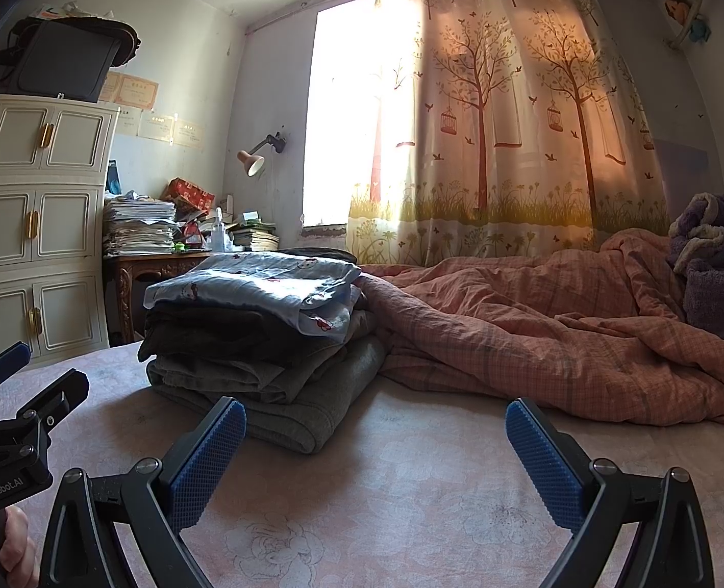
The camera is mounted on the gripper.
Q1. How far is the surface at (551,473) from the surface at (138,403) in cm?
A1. approximately 45.7 centimetres

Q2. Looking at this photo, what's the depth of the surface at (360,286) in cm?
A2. approximately 55.0 centimetres

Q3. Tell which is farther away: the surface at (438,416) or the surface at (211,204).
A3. the surface at (211,204)

